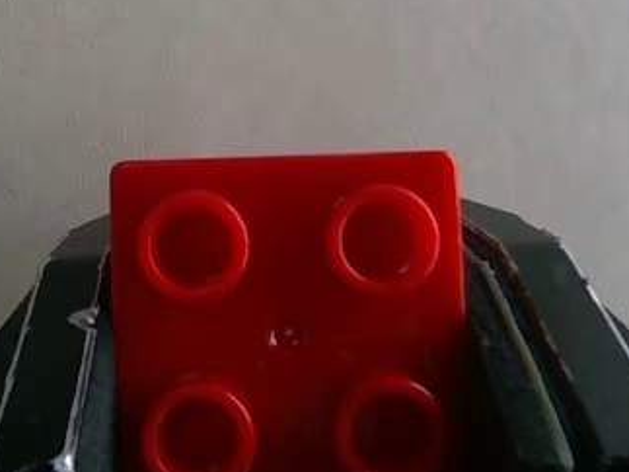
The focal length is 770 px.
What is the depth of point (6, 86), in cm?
12.3
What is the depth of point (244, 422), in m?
0.067
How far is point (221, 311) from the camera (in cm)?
6.9
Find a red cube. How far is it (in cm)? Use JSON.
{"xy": [289, 287], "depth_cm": 6.9}
